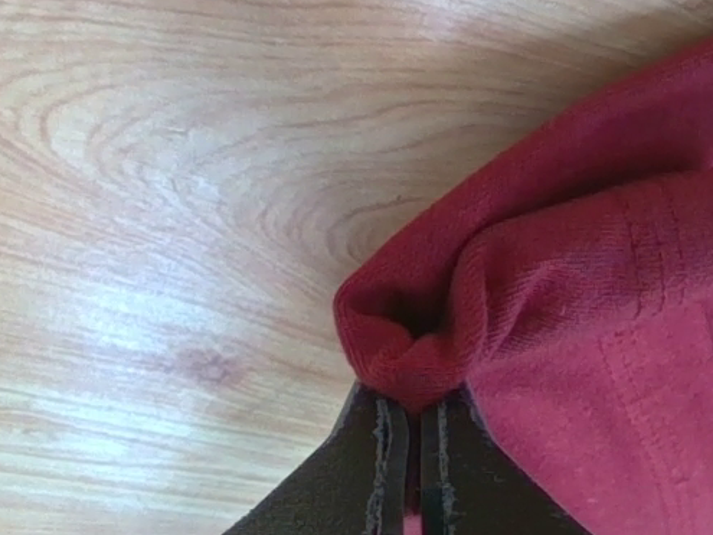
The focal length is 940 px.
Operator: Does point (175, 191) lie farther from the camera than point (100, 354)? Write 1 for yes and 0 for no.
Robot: 0
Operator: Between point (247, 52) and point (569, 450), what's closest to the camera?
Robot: point (247, 52)
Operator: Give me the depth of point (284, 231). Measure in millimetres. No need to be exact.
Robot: Roughly 171 mm.
